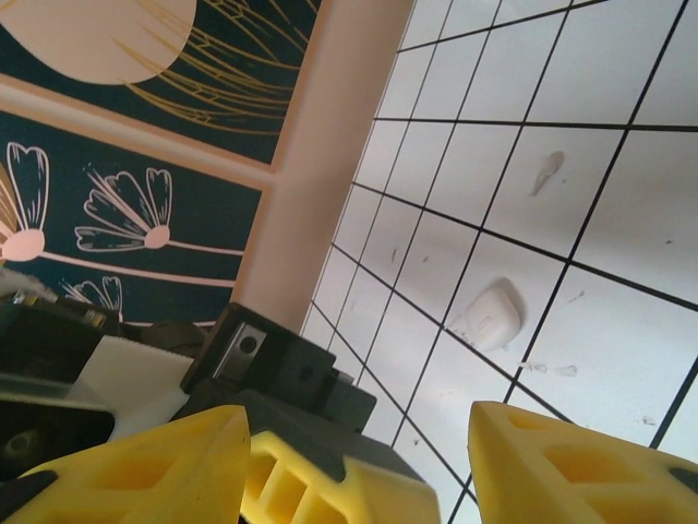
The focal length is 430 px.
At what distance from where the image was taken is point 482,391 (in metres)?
0.36

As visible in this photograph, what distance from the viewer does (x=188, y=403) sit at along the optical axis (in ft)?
0.44

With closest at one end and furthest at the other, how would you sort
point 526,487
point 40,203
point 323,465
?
point 526,487, point 323,465, point 40,203

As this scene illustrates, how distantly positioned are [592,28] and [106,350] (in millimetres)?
403

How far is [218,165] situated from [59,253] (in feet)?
0.86

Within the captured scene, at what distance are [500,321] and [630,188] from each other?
5.14 inches

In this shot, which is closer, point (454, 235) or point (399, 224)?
point (454, 235)

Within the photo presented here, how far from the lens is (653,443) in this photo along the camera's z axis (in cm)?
24.3

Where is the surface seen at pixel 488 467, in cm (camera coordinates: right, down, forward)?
(2.6, 3.8, 8.1)

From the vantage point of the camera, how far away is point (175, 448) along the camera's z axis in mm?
71

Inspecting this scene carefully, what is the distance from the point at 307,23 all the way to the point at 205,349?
0.64 m

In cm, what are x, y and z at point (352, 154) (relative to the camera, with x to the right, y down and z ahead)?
(0.7, -18.0, 69.3)

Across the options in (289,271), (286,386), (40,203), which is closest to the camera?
(286,386)

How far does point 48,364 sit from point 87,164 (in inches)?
23.52

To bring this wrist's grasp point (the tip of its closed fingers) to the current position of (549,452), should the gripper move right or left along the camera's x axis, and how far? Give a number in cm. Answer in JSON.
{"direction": "right", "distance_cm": 3.0}

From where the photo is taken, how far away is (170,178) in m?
0.64

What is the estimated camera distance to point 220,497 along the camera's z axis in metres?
0.08

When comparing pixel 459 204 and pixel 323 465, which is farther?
pixel 459 204

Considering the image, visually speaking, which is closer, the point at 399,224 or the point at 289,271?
the point at 399,224

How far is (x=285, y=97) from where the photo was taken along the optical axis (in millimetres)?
670

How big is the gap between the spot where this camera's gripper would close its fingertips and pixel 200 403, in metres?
0.06

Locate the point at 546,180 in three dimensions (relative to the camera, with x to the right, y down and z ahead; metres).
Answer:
(0.161, -0.069, 0.347)

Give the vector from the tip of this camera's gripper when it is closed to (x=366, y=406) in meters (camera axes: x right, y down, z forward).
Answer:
(0.005, 0.023, 0.084)

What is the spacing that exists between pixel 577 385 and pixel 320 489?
25.1cm

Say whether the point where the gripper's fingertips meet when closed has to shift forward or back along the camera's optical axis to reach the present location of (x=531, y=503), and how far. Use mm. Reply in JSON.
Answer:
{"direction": "back", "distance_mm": 31}

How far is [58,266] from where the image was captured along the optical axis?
620 mm

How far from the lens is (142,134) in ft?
2.01
